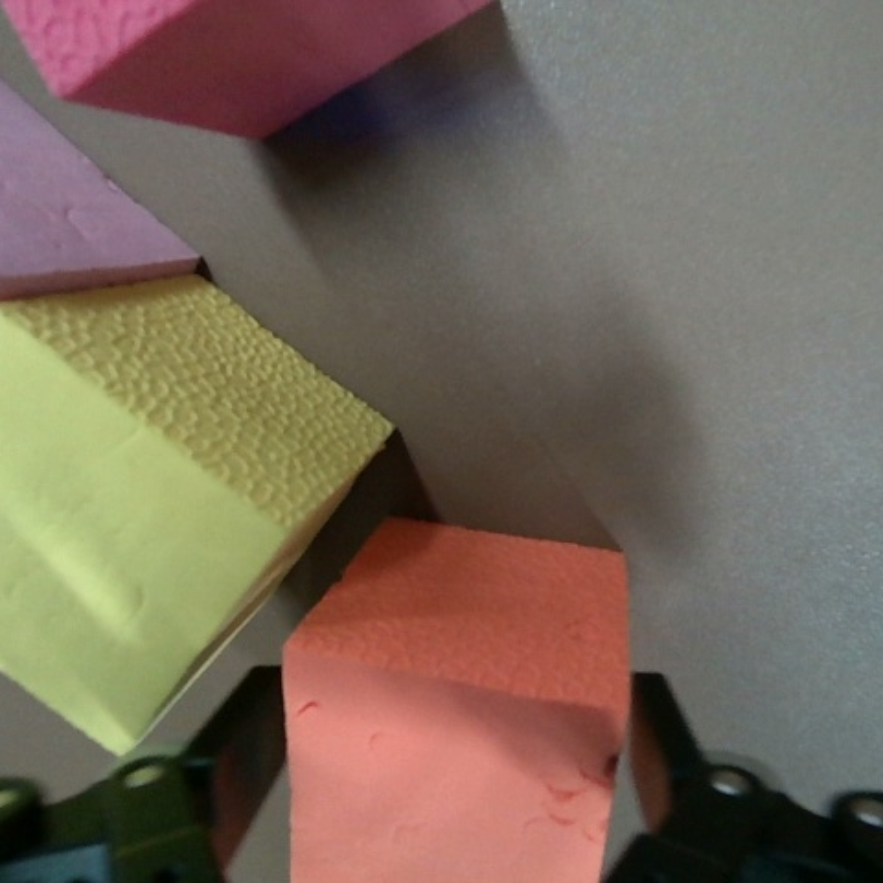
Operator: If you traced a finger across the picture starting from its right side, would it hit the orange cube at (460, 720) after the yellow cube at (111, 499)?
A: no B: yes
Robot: A
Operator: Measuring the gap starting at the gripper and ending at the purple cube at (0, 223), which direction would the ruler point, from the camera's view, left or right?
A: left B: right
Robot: A
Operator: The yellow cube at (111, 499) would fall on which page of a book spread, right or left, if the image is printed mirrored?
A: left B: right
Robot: B
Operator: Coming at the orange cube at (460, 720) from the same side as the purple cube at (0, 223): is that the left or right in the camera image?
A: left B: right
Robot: A
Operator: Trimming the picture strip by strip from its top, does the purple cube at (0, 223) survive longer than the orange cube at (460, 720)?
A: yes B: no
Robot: B
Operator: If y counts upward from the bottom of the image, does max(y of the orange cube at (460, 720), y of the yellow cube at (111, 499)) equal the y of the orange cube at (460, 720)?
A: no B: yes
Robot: A
